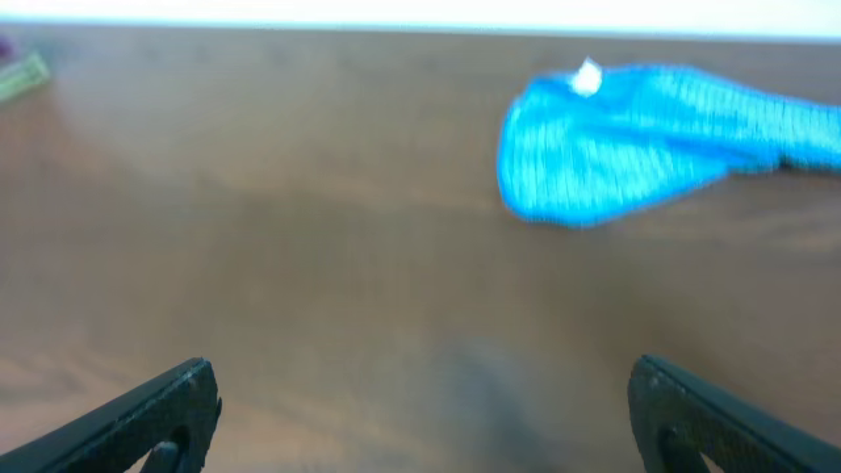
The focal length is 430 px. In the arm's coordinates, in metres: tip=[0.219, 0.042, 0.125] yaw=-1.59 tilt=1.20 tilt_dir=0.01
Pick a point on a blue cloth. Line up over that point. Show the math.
Blue cloth: pixel (614, 150)
Going straight down, the gripper lands: below the picture
Offset right in the picture ≈ 0.154 m
Offset up in the picture ≈ 0.260 m
Picture right, in the arm's axes = (cos(yaw), sin(yaw)) = (cos(-1.59), sin(-1.59)) = (-0.019, -1.000)
Picture up, in the arm's axes = (-sin(yaw), cos(yaw)) = (1.000, -0.019)
Move = offset right × picture right + offset up × picture up = 0.154 × (-0.019, -1.000) + 0.260 × (1.000, -0.019) = (0.257, -0.159) m
Target = tip + move = (0.219, 0.042) + (0.257, -0.159) = (0.476, -0.117) m
Length of the move = √(0.257² + (-0.159)²) = 0.302 m
Already lined up (within 0.02 m)? 0.302 ≥ 0.02, so no
